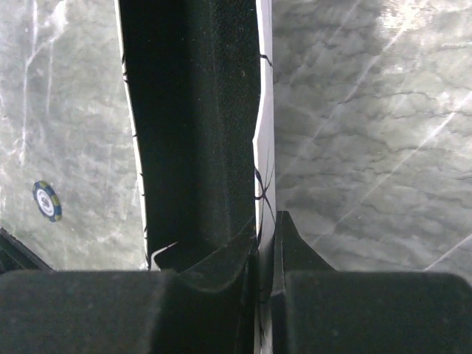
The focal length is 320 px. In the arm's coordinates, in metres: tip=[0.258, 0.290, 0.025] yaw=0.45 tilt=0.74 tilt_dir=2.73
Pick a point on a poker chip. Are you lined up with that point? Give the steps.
Poker chip: pixel (45, 197)
Spot straight below the gripper: (288, 204)
Error right in the picture ≈ -0.251 m
Error up in the picture ≈ -0.045 m (measured parallel to the ground, though from here the point appears above the landing spot)
Picture right, in the arm's axes = (cos(yaw), sin(yaw)) = (cos(0.45), sin(0.45)) = (0.900, 0.435)
Picture up, in the arm's axes = (-sin(yaw), cos(yaw)) = (-0.435, 0.900)
Move = error right × picture right + error up × picture up = -0.251 × (0.900, 0.435) + (-0.045) × (-0.435, 0.900) = (-0.206, -0.150) m
Target = tip + move = (0.258, 0.290) + (-0.206, -0.150) = (0.052, 0.140) m
Distance to move = √((-0.206)² + (-0.150)²) = 0.255 m
Lined up (within 0.02 m)? 0.255 ≥ 0.02, so no
